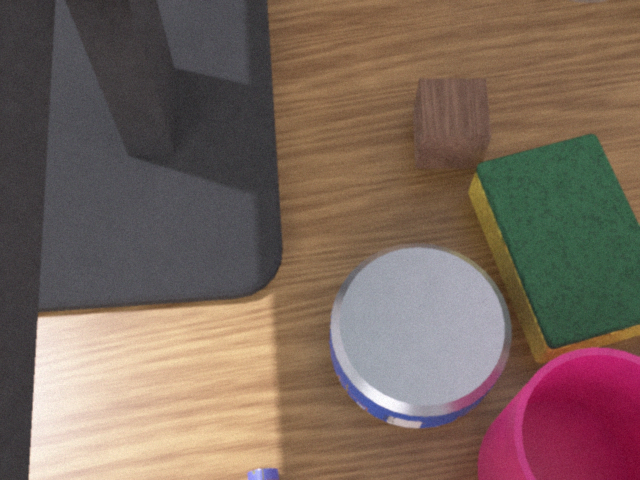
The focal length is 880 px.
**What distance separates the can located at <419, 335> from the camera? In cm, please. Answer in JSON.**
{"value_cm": 41}

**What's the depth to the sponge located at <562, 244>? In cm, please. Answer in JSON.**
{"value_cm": 43}

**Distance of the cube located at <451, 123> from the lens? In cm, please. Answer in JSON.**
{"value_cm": 45}

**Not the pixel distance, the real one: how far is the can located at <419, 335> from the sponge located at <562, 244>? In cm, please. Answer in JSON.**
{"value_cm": 9}

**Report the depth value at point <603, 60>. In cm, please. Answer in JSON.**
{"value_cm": 51}

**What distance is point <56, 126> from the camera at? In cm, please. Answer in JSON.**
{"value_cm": 48}

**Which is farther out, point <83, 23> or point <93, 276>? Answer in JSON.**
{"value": "point <93, 276>"}

